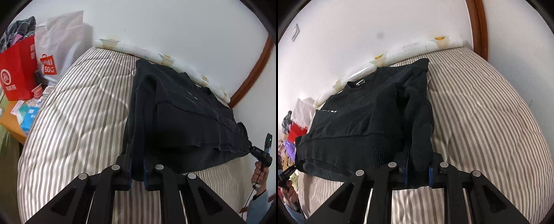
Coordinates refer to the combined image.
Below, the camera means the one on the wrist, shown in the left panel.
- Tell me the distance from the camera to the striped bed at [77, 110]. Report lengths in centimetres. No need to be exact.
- That's 19 centimeters.
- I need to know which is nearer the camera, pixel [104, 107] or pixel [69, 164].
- Looks like pixel [69, 164].
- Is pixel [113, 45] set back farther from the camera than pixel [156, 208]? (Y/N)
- Y
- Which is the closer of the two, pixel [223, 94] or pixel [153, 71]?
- That would be pixel [153, 71].
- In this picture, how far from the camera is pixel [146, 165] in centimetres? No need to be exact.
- About 8 centimeters.
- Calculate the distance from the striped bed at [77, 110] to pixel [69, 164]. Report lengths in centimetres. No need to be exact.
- 10 centimeters or so.
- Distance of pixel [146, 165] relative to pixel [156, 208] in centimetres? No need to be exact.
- Looks like 12 centimeters.
